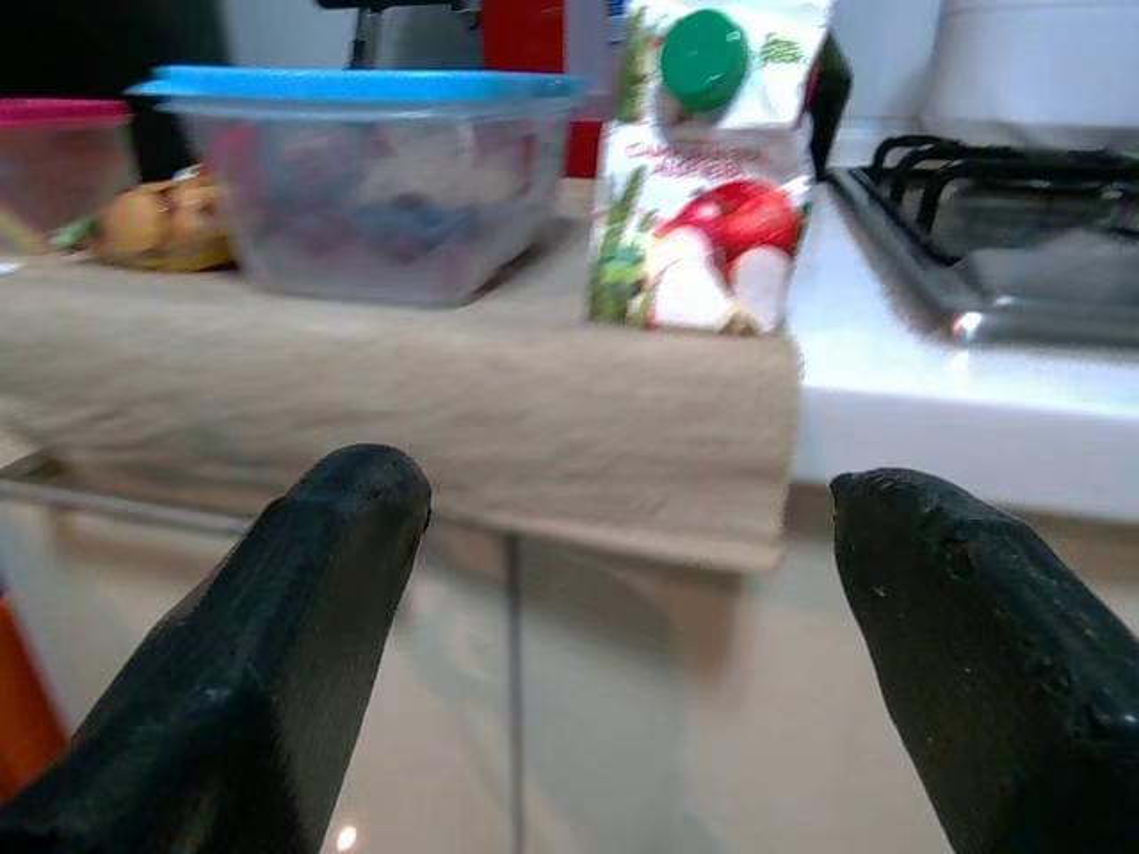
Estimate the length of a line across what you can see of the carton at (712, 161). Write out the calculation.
Real span ≈ 7.3 cm
Edge pixels: (601, 149), (813, 172)
Apparent span = √((813 − 601)² + (172 − 149)²) = 213 px
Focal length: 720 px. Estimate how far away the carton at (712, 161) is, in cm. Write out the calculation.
Distance = focal length × real span ÷ apparent span = 720 × 7.3 ÷ 213 = 24.7 cm
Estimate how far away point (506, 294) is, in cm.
29.8
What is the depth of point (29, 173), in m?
0.330
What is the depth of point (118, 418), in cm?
31.3
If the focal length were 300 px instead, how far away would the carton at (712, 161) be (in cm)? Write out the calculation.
Distance = focal length × real span ÷ apparent span = 300 × 7.3 ÷ 213 = 10.3 cm
